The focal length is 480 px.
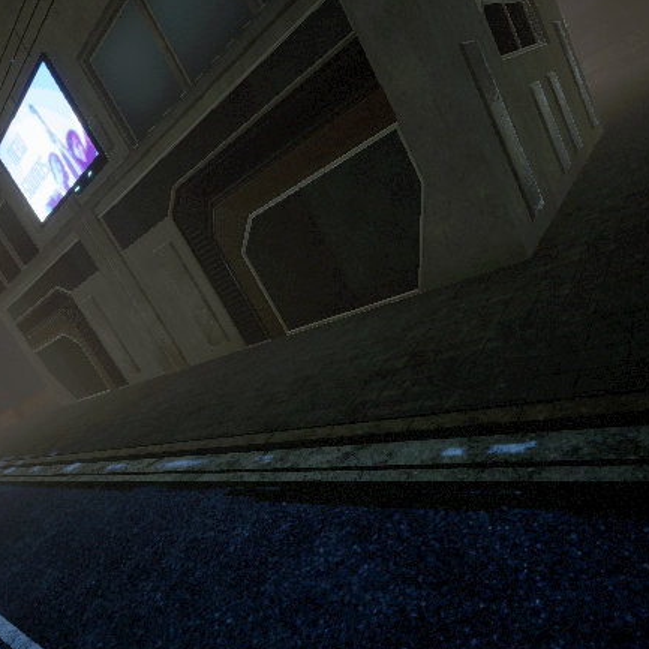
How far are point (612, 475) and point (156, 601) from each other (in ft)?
14.4

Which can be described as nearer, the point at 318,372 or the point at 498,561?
the point at 498,561

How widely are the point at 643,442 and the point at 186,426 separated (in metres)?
8.13

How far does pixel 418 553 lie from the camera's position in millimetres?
3846

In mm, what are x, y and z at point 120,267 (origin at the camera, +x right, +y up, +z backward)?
(-6826, 1898, -15399)

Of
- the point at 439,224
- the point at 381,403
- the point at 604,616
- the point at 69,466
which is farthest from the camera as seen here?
the point at 69,466

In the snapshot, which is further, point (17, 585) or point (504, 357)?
point (17, 585)

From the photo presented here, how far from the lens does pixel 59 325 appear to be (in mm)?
19970

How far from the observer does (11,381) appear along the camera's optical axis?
93.2 feet

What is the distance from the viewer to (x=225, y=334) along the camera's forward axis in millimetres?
14363

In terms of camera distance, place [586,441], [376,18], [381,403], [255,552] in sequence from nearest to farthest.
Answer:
1. [586,441]
2. [255,552]
3. [381,403]
4. [376,18]

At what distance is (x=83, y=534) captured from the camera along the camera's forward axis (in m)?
7.34

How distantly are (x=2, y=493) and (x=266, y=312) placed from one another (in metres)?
9.33

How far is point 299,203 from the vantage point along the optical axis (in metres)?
11.0

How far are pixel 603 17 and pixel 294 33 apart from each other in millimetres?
40865

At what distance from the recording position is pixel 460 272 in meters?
9.83

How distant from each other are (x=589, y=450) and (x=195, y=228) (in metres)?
11.2

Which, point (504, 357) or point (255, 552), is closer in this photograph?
point (255, 552)

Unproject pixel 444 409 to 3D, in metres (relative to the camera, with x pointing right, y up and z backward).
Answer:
(1.33, -0.98, -5.61)

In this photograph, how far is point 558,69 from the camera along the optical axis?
579 inches

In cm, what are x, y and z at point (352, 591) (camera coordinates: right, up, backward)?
(21, -212, -378)

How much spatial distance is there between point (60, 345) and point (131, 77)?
44.9 ft

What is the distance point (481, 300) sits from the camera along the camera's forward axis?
8.30 m
